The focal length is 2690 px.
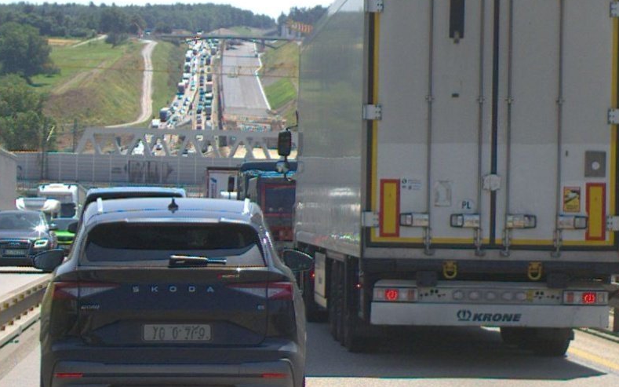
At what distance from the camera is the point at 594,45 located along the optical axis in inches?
1027

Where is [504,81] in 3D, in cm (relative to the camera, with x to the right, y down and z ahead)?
(189, -108, 2606)

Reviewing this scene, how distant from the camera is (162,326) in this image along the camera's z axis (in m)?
17.3

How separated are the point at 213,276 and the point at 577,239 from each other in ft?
31.1

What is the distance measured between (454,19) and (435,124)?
1.02m

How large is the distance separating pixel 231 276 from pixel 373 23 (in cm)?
1169

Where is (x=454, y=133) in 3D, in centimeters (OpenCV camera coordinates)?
(140, -58, 2603)

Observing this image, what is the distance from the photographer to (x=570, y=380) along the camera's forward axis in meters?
24.5

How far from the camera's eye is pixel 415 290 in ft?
85.7

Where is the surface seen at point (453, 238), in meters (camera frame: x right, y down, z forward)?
(1.39, 0.43, 25.94)

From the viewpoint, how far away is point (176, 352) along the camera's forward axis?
1693 centimetres

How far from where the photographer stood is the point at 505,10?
2605cm

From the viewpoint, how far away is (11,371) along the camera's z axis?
2465 centimetres

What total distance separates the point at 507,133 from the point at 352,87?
21.1 feet

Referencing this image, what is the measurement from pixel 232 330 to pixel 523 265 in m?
9.24

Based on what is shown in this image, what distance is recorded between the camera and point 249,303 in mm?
17307

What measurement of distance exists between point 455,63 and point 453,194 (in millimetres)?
1261

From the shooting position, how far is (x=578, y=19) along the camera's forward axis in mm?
26111
